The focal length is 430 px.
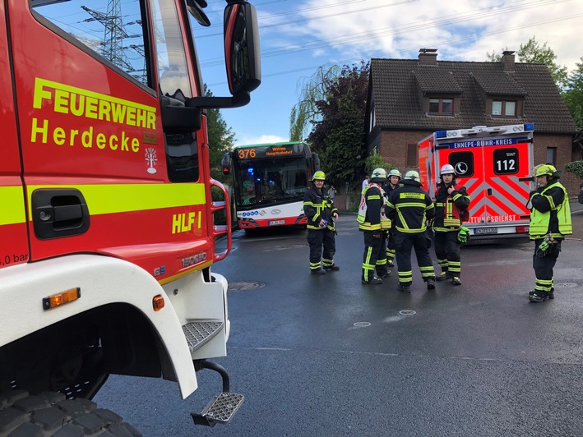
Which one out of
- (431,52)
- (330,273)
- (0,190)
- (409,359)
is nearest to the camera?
(0,190)

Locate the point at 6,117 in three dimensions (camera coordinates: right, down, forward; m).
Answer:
(-0.87, -0.31, 1.31)

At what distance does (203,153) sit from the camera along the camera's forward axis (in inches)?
98.8

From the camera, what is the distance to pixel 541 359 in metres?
3.92

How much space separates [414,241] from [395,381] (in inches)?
131

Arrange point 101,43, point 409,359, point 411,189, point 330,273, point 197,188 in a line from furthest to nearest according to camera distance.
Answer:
point 330,273 > point 411,189 > point 409,359 > point 197,188 > point 101,43

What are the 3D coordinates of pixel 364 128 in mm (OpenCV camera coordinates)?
(5228, -6434, 30792)

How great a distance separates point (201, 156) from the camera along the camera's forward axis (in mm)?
2481

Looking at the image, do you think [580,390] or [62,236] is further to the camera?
[580,390]

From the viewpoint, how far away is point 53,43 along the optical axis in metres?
1.52

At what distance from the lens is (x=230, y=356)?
13.8 feet

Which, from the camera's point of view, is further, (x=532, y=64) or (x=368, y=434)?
(x=532, y=64)

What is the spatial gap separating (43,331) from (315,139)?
30.3m

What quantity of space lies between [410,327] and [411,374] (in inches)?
50.6

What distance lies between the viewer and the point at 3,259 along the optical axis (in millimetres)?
1264

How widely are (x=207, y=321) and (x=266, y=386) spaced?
1404 mm

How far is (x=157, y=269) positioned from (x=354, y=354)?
274 cm

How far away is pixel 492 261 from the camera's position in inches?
339

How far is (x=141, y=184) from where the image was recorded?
191cm

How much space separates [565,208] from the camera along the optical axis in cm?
555

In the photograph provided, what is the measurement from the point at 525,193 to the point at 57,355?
10426 mm

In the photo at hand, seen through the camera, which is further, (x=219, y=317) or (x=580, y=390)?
(x=580, y=390)

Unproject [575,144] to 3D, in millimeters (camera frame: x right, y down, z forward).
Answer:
(18203, -4722, 27639)
